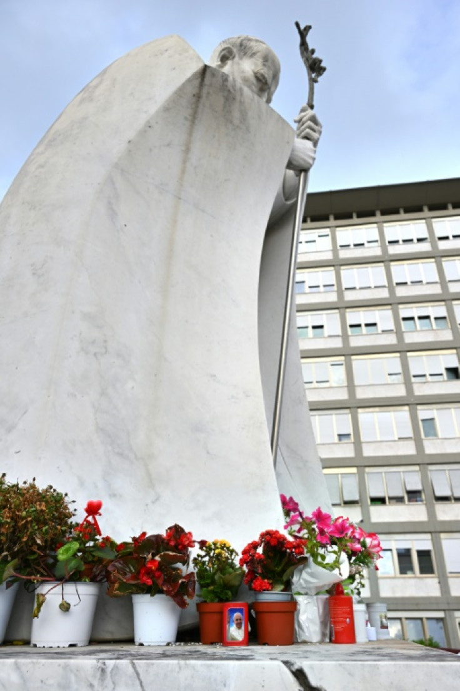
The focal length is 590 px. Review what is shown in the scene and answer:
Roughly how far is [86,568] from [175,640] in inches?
14.5

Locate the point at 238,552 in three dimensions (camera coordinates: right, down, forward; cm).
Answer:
(4, 86, 243)

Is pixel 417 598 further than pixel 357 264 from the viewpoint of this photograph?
No

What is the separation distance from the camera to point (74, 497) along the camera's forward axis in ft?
7.41

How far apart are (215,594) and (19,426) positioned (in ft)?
3.36

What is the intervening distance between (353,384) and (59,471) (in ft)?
70.7

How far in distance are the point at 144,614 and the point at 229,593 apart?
310 millimetres

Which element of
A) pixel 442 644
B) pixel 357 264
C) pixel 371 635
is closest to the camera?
pixel 371 635

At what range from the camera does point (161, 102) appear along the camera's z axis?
357 centimetres

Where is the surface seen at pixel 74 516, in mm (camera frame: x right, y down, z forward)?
(-583, 642, 2197)

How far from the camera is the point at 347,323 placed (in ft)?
80.9

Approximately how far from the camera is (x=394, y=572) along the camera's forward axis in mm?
19547

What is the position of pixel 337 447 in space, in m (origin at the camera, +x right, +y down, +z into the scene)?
(4.02, 3.80, 21.92)

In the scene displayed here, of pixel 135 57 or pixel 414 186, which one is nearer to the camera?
pixel 135 57

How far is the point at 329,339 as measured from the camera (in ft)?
79.8

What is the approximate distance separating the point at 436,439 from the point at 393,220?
35.0 feet

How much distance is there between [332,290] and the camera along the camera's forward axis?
25484 mm

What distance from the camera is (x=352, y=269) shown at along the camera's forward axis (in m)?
26.1

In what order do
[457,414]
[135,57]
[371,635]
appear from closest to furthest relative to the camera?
[371,635]
[135,57]
[457,414]

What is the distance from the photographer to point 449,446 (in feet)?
71.1

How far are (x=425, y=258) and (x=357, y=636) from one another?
25.4 m

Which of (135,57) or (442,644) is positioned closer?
(135,57)

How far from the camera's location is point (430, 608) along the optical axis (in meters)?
19.0
